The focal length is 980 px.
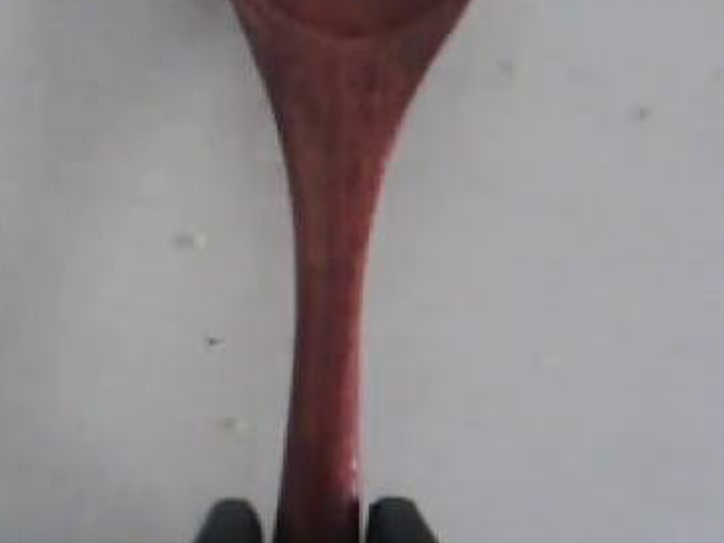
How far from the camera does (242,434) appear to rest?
0.139m

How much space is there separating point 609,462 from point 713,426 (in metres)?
0.019

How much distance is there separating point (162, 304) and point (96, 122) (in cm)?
2.8

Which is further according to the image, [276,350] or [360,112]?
[276,350]

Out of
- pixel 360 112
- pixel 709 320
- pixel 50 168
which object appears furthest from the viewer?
pixel 709 320

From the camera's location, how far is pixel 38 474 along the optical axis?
13.1 centimetres

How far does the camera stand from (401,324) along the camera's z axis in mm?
148

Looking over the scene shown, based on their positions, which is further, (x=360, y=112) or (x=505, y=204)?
(x=505, y=204)

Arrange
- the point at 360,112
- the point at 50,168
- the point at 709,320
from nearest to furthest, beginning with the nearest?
the point at 360,112
the point at 50,168
the point at 709,320

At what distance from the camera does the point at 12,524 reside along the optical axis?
129 millimetres

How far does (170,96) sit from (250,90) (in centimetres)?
1.2

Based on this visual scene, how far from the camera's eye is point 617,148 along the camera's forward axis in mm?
162

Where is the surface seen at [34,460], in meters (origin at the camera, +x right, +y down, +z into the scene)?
(-0.044, 0.026, 0.131)

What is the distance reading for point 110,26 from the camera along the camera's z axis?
143 mm

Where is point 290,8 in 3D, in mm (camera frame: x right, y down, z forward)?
(-8, -30, 115)

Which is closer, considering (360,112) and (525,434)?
(360,112)

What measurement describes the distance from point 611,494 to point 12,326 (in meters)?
0.092

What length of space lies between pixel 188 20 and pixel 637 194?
7.6 cm

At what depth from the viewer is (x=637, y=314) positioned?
15.8 cm

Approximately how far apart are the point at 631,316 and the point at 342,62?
0.070 metres

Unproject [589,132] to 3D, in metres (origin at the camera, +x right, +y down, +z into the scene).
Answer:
(0.036, -0.022, 0.161)

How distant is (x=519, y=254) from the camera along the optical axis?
0.506 feet

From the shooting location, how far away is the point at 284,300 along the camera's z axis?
0.144 meters
